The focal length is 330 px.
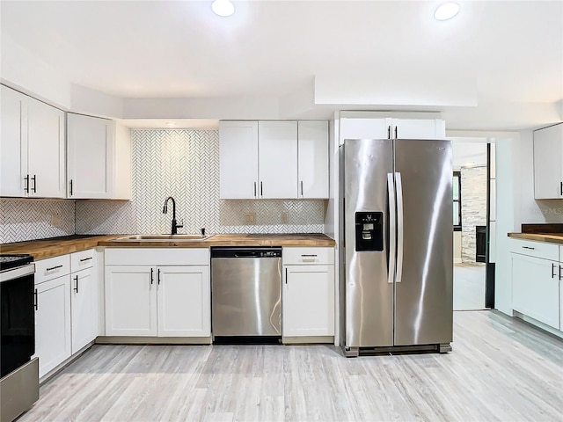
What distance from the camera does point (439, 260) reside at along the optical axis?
107 inches

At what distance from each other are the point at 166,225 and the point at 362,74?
8.10 feet

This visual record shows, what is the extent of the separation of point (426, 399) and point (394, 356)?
2.08ft

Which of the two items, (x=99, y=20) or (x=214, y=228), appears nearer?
(x=99, y=20)

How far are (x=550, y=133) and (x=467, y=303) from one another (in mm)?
2211

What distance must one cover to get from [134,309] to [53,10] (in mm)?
2258

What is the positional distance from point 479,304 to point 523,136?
2102 mm

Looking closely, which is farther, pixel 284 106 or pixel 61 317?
pixel 284 106

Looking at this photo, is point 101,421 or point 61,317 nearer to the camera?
point 101,421

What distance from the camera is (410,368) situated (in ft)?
8.23

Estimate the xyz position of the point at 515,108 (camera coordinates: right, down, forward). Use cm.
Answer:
(238, -105, 335)

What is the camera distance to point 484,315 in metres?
3.79

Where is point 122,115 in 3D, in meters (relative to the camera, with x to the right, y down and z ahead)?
(-1.55, -0.93, 3.21)

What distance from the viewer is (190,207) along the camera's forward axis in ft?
11.8

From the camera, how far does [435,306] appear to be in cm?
273

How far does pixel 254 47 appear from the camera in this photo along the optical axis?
2246mm

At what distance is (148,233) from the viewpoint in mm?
3574

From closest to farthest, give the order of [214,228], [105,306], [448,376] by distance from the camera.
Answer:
1. [448,376]
2. [105,306]
3. [214,228]

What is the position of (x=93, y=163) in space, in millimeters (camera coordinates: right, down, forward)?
(-1773, -444, 3100)

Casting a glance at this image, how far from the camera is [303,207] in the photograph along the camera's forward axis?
360 cm

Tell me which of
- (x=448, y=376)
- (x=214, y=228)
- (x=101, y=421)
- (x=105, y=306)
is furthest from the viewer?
(x=214, y=228)

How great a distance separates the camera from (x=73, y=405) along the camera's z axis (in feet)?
6.70

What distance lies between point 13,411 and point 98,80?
95.3 inches
